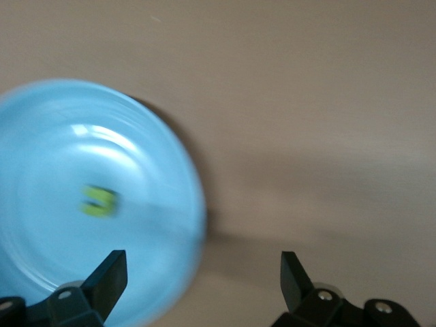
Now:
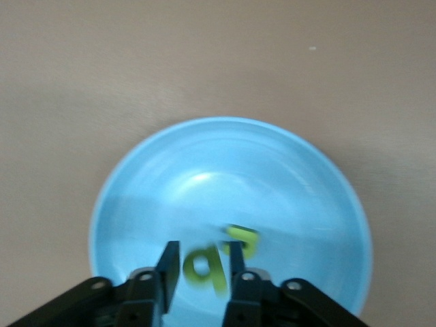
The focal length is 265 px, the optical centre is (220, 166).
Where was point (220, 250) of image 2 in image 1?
[80, 211]
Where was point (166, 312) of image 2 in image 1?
on the gripper
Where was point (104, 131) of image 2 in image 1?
out of view
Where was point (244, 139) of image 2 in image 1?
[88, 102]
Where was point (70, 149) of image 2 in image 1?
out of view
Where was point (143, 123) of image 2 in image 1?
[5, 94]
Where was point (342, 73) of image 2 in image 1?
[181, 40]
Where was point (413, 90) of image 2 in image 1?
[246, 54]
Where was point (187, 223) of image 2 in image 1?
[49, 186]
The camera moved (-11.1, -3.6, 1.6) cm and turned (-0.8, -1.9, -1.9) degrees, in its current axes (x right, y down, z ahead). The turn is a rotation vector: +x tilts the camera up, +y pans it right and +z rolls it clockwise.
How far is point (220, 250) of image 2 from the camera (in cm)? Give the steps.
In image 1: (80, 211)
Lens distortion: small
With the camera's turn undone = (80, 211) rotated by (0.8, 1.9, 1.9) degrees = (90, 202)
Shift in x = 90 - 220 = -130 px
Pixels from centre = 90 - 220 = -130 px
Depth = (focal length * move right - pixels from centre * move ahead) / shift = (265 * (-11.1) - (-130) * 1.6) / (-130) = (-2941.5 - (-208)) / (-130) = -2733.5 / (-130) = 21.0 cm
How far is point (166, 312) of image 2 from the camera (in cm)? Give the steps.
In image 1: it moves with the camera, so can't triangulate
Estimated depth: about 12.8 cm
